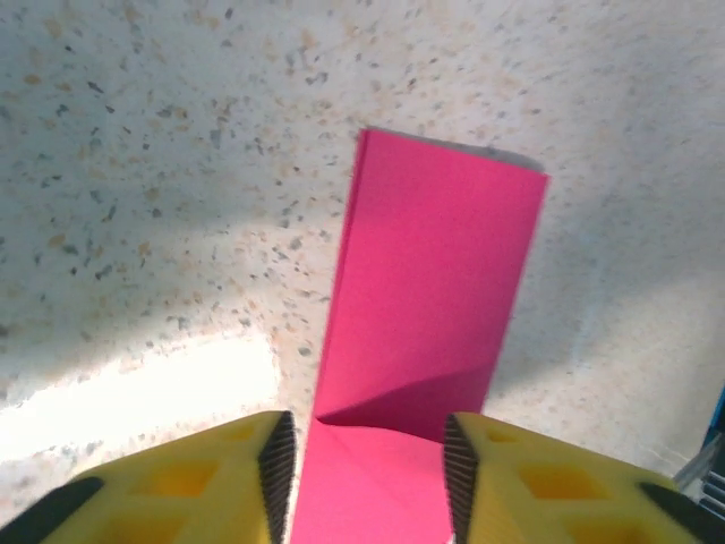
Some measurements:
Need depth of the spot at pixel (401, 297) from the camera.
approximately 15.7 cm
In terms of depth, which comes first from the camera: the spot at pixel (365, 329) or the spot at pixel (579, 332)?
the spot at pixel (365, 329)
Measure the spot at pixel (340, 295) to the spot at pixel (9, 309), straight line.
approximately 8.3 cm
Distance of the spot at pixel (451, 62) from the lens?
approximately 13.9 cm
